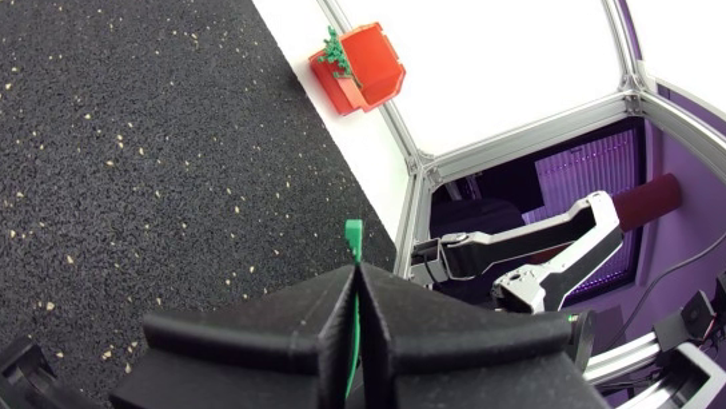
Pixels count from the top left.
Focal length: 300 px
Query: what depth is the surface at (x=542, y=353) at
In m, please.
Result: I'd estimate 0.038 m.
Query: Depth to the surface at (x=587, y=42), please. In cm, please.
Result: Roughly 56.6 cm from the viewpoint.
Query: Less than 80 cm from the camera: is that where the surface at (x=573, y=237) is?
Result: yes
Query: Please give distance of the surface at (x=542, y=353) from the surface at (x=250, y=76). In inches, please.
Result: Straight line: 15.6 in.
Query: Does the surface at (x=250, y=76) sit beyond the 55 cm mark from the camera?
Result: no
